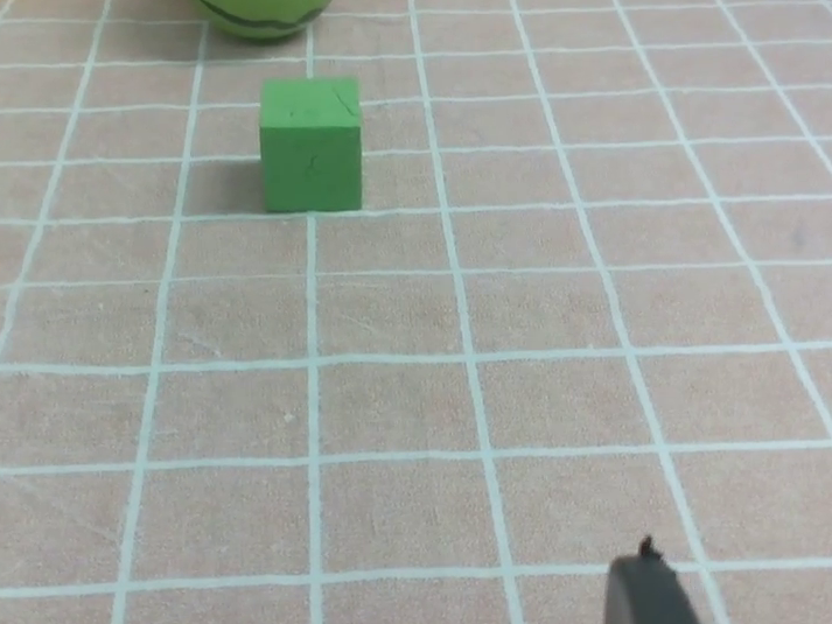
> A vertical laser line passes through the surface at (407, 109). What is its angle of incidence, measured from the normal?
0 deg.
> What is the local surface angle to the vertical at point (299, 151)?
2 deg.
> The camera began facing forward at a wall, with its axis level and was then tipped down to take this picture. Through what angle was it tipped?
40 deg.
